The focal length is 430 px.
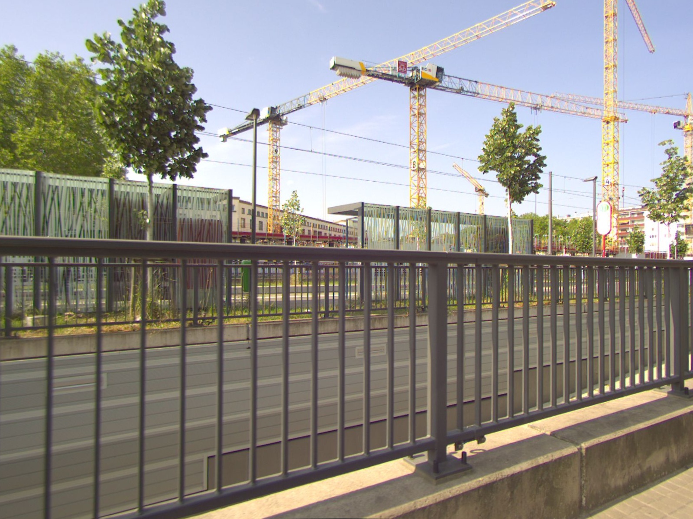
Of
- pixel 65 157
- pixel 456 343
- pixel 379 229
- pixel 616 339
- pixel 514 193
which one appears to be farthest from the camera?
pixel 65 157

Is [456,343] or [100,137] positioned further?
[456,343]

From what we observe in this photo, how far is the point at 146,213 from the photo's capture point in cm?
770

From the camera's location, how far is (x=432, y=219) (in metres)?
12.9

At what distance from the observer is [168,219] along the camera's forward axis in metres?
9.03

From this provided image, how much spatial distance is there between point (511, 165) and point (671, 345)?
963 centimetres

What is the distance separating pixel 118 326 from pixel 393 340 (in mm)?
5115

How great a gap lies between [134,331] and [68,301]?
8.96ft

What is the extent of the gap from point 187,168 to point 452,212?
26.8 ft

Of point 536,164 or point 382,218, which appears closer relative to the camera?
point 382,218

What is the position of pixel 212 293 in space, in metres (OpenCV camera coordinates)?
(-3.01, 0.75, 9.60)

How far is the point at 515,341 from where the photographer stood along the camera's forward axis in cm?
1087

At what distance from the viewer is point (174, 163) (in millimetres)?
8093

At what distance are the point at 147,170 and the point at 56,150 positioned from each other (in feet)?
95.8

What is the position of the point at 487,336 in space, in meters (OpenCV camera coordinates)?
(3.41, 1.79, 10.33)

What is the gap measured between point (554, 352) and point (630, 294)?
386 inches

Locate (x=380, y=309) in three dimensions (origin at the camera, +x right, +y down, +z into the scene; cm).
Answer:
(83, 114, 1023)

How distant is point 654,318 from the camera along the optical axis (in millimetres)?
3112

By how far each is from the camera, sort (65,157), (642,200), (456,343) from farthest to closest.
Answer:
(65,157), (642,200), (456,343)

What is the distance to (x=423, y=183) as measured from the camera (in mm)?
60646

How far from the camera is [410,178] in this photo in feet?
199

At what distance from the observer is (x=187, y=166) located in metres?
8.52

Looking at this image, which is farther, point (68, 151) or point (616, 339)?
point (68, 151)
